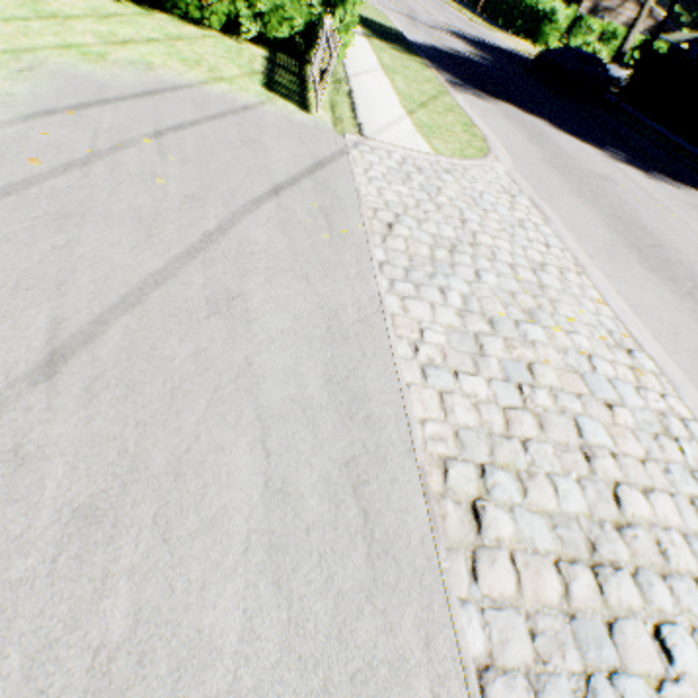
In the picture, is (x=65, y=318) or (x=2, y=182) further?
(x=2, y=182)

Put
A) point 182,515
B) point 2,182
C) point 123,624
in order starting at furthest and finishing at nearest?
point 2,182 → point 182,515 → point 123,624

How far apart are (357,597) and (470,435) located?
178 cm

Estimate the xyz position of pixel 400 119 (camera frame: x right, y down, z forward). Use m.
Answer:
(1.03, -4.56, 11.79)

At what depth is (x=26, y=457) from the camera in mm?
3585

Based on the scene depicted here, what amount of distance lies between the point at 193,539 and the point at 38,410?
1247 mm

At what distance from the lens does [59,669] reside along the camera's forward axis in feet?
9.50

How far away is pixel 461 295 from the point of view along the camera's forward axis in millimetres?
6809

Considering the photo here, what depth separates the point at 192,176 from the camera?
6.98 meters

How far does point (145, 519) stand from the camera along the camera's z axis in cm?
355

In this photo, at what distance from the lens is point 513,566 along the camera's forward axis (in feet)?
13.7

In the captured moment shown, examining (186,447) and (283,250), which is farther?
(283,250)

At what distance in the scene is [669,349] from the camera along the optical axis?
7.58 meters

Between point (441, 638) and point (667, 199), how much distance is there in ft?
45.8

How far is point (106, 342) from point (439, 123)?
10.1 metres

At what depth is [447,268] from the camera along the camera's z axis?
7.24 metres

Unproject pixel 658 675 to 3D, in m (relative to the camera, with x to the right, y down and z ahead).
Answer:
(1.76, 1.81, 3.86)

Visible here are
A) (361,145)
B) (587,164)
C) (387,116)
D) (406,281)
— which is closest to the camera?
(406,281)

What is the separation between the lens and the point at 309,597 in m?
3.55

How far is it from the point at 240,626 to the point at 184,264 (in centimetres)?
323

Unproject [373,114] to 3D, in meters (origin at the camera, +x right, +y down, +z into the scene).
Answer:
(0.48, -4.55, 11.46)

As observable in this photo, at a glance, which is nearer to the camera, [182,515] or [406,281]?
[182,515]

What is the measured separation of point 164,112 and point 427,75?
1090cm
